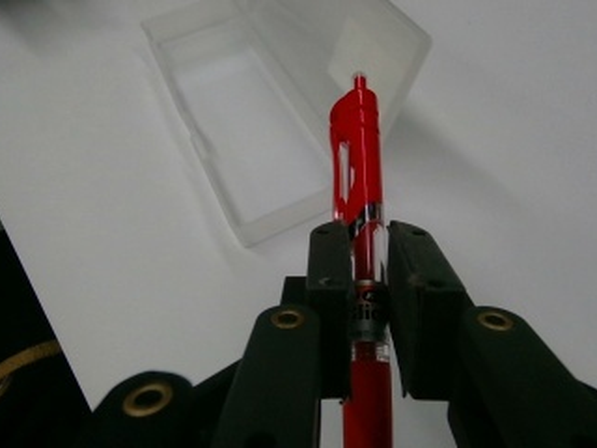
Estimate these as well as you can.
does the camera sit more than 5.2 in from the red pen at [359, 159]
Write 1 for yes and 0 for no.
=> 0
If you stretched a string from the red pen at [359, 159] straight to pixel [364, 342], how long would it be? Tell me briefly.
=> ~1.8 in
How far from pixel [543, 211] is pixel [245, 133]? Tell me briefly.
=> Approximately 7.1 in.
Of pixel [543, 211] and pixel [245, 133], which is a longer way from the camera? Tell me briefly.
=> Probably pixel [245, 133].
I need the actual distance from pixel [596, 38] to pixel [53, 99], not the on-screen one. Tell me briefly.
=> ~15.3 in
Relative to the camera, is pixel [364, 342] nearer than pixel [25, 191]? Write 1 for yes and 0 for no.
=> 1
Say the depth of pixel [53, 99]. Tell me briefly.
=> Looks like 12.0 in.
